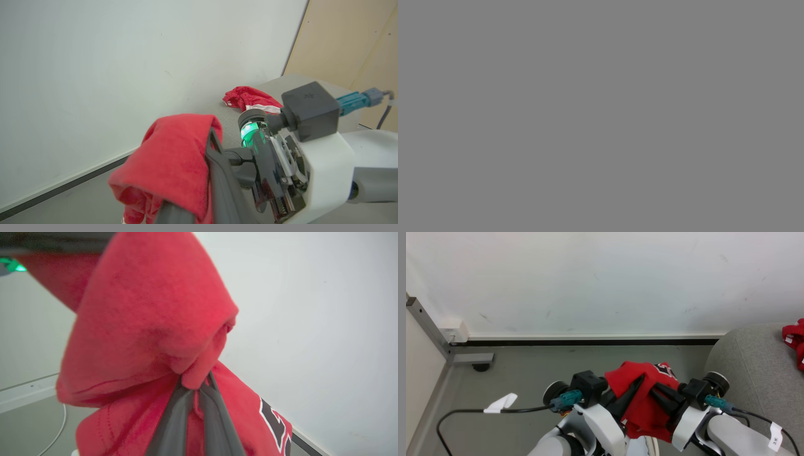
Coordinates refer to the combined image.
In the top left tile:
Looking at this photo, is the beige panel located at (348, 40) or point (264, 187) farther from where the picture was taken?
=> It would be the beige panel located at (348, 40).
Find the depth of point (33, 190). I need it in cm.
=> Its depth is about 55.5 centimetres.
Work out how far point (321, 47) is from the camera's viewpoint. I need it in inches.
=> 51.3 inches or so.
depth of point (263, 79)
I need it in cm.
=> Approximately 141.3 centimetres.
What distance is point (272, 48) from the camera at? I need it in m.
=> It's about 1.260 metres away.
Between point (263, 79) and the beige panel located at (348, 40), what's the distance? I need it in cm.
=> Estimated: 71.5 centimetres.
